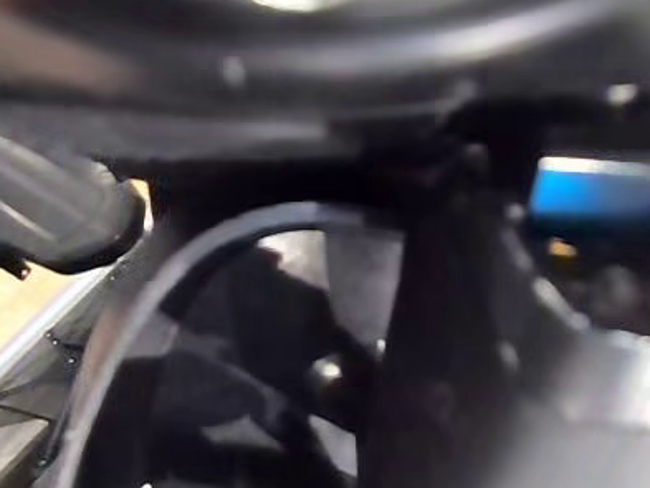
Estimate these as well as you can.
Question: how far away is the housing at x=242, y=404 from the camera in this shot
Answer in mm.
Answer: approximately 90 millimeters

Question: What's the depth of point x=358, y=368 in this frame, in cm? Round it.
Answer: approximately 9 centimeters

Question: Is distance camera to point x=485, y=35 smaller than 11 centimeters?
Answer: yes

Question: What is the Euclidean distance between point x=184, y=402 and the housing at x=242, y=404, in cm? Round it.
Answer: approximately 1 centimeter

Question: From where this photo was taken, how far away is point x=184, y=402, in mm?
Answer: approximately 88 millimeters

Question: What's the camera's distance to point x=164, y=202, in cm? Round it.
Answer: approximately 8 centimeters

